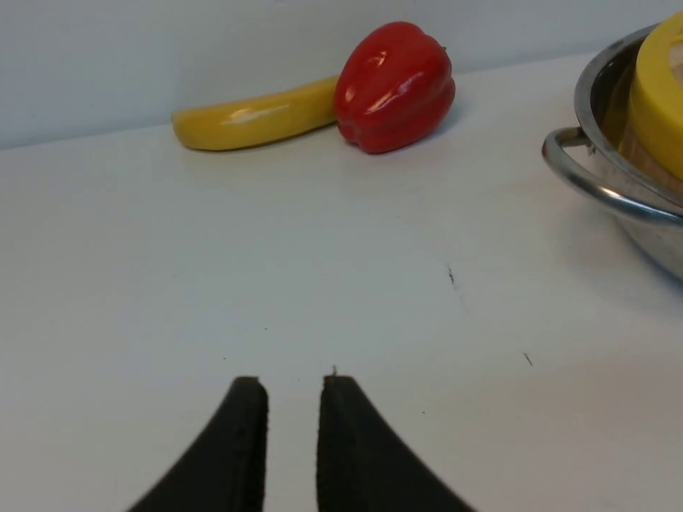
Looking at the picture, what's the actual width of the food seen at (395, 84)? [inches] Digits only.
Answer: 3.1
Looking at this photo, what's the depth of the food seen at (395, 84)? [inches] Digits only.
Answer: 17.1
